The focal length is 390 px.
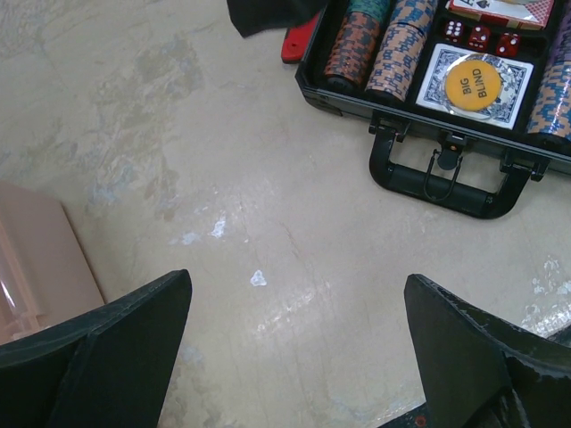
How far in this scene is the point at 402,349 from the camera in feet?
1.18

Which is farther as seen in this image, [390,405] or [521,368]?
[390,405]

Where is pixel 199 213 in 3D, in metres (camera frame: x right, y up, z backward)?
(-0.094, 0.000, -0.433)

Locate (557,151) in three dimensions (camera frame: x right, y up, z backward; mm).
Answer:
(231, 54, -308)

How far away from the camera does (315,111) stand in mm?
413

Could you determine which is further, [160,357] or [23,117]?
[23,117]

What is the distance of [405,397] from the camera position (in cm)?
35.2

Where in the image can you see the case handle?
[467, 198]

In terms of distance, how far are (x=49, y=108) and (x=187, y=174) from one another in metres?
0.22

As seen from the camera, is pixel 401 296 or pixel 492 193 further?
pixel 401 296

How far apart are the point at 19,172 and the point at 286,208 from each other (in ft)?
1.15

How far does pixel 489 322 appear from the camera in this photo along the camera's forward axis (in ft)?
0.29

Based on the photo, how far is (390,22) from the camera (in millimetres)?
363

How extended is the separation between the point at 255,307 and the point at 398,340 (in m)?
0.15

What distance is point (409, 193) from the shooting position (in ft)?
1.19

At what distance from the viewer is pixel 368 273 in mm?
376

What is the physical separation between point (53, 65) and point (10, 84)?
0.07 meters

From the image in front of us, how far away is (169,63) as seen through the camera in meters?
0.47
